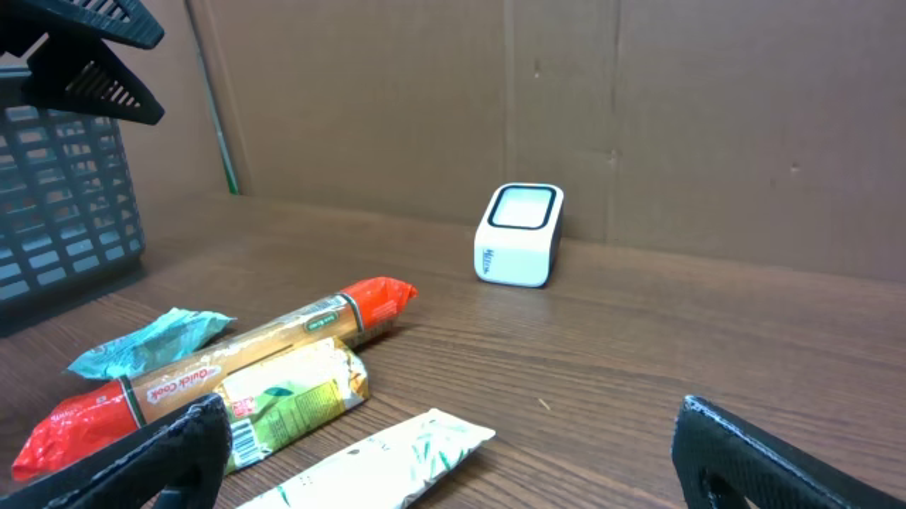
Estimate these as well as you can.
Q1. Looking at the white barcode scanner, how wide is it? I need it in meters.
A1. 0.093 m

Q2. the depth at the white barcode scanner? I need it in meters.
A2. 0.523 m

